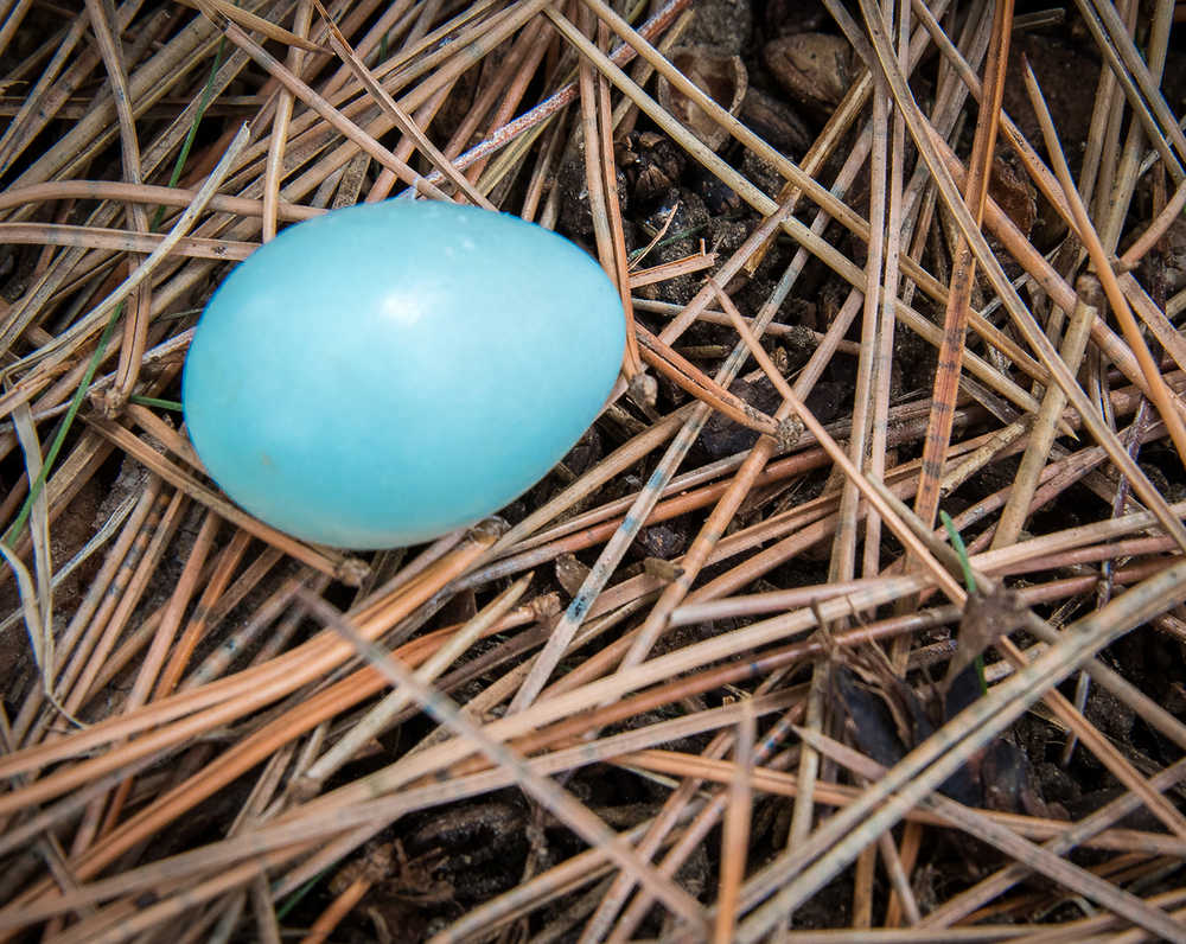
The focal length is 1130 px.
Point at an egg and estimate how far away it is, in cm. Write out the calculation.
Location: (399, 370)
Edge pixels: (189, 427), (619, 306)
Size in the image = √((619 − 189)² + (427 − 306)²) = 447 px
Physical size ≈ 2.8 cm
Distance from the camera = focal length × physical size / size in the image = 1130 × 2.8 / 447 = 7.1 cm
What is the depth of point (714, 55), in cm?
9.7
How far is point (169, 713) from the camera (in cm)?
7.2
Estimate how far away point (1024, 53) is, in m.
0.095
